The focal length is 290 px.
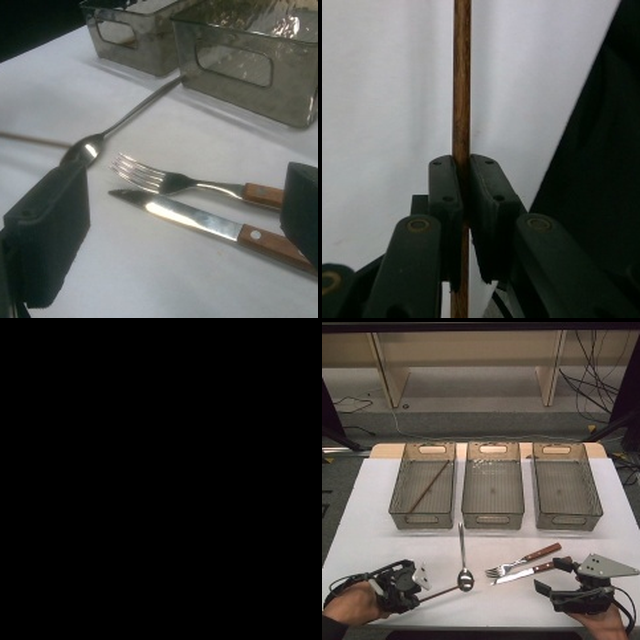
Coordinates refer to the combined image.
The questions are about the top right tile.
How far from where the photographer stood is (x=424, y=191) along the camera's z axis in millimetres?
131

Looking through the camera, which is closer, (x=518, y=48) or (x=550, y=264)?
(x=550, y=264)

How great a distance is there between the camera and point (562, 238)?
68mm

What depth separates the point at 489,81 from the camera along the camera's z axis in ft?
0.426

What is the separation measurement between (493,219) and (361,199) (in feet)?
0.255

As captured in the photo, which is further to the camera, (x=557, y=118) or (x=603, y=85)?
(x=603, y=85)

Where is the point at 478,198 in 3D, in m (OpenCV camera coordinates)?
(-0.001, 0.011, 0.085)

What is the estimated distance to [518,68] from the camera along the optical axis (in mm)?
131

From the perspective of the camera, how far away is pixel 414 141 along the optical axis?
128 millimetres

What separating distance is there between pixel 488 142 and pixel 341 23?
84 mm

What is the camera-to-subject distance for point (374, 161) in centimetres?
12.6

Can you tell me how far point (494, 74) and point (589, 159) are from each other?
0.085 metres

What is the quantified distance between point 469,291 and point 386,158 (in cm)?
7.0

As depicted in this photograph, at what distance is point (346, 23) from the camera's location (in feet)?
0.389

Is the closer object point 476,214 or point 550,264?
point 550,264

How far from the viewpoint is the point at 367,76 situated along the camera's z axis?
0.122m

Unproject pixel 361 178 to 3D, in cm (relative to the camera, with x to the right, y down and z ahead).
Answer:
(-5.5, 0.9, 12.6)
